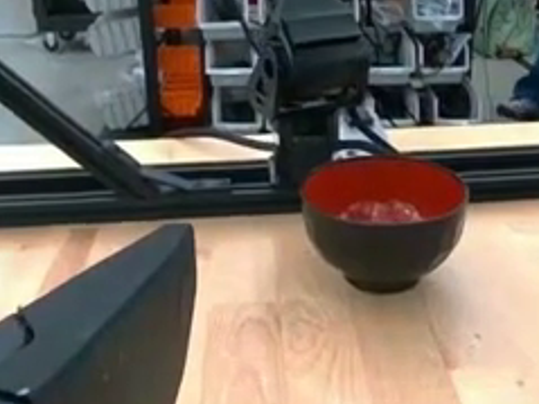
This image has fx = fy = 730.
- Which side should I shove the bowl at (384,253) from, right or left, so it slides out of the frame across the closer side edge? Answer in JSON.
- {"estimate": "left"}
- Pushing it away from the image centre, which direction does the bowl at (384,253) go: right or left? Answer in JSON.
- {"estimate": "right"}
